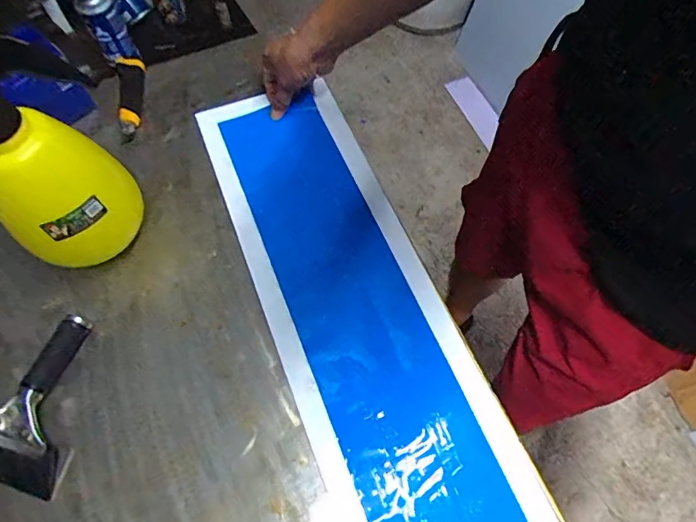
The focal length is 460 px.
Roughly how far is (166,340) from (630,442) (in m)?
1.20

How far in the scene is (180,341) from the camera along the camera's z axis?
1.732ft

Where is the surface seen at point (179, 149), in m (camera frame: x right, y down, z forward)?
(-0.235, -0.156, 0.636)

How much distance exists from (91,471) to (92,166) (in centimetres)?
32.1

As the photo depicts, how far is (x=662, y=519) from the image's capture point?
1104 millimetres

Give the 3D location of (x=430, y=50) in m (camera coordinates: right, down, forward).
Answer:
(0.324, -0.831, 1.800)

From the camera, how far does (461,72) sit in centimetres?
176.6

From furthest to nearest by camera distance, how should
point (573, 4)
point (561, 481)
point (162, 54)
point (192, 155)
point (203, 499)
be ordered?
1. point (573, 4)
2. point (561, 481)
3. point (162, 54)
4. point (192, 155)
5. point (203, 499)

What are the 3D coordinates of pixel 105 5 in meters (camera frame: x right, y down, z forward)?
(-0.450, -0.473, 0.848)

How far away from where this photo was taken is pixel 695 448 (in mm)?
1155

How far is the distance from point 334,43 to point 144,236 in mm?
331

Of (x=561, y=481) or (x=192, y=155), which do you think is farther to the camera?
(x=561, y=481)

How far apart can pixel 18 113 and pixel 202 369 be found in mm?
308

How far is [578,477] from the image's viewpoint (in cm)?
115.4

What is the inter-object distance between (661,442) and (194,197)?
1.28 metres

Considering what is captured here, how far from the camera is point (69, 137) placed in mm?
476

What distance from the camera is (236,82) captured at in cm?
72.2

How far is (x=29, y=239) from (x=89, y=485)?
10.34 inches

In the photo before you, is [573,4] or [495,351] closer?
[495,351]

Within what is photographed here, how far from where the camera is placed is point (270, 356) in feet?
1.71

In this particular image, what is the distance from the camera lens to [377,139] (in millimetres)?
1658

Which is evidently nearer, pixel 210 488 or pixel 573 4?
pixel 210 488

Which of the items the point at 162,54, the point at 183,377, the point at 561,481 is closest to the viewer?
the point at 183,377
